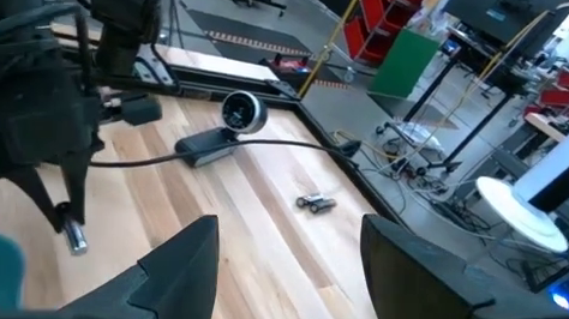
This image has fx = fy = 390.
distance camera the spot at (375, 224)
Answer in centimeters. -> 9.5 cm
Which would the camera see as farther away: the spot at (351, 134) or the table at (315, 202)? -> the spot at (351, 134)
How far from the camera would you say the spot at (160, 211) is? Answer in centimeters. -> 42.6 cm
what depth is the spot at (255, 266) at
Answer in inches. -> 17.1 in
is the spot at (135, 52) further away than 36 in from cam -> no
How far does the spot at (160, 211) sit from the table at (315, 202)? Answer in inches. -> 9.5 in
